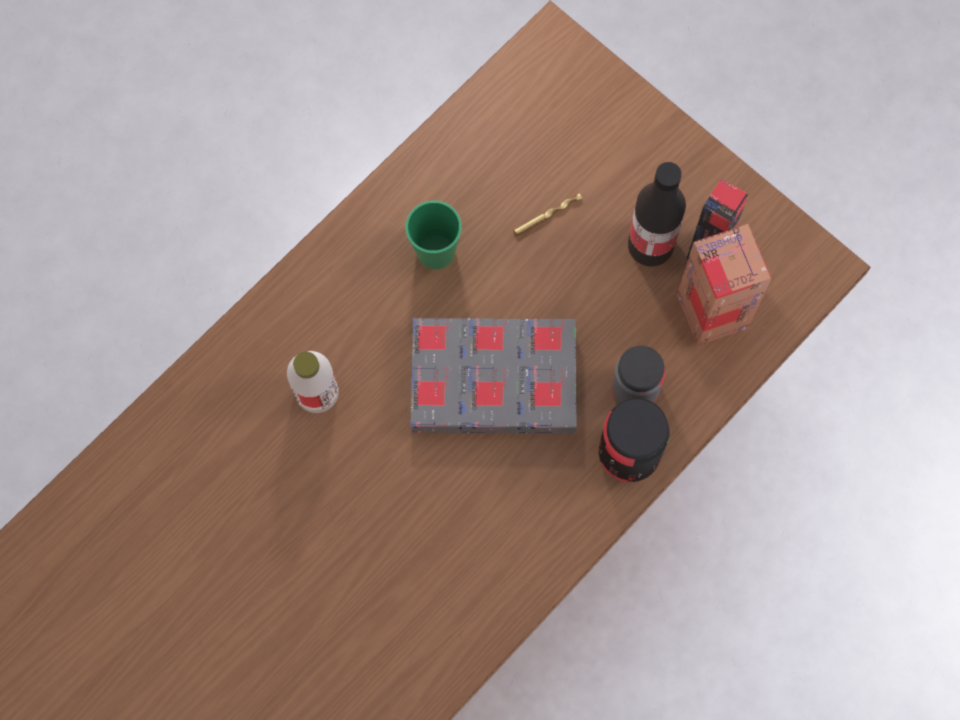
Query: Depth estimate for the box at 723,284, please. [meters] Answer in JSON.
Result: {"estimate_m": 1.89}
Query: the depth at the jar at 638,374? [meters] Answer in JSON.
Result: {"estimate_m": 1.96}
Query: Please tell me the depth of the surface at 458,415 as seen from the camera. [meters] Answer in JSON.
Result: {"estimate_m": 2.01}
Query: closer to camera: the surface at 661,516 or the surface at 502,382? Answer in JSON.
Result: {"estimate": "surface at 502,382"}
Query: Checking: how far is the box at 723,284 from the jar at 638,374? [meters] Answer in JSON.
Result: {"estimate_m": 0.16}
Query: What depth would a depth sensor at the camera report for the surface at 731,332? [meters] Answer in JSON.
Result: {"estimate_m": 2.06}
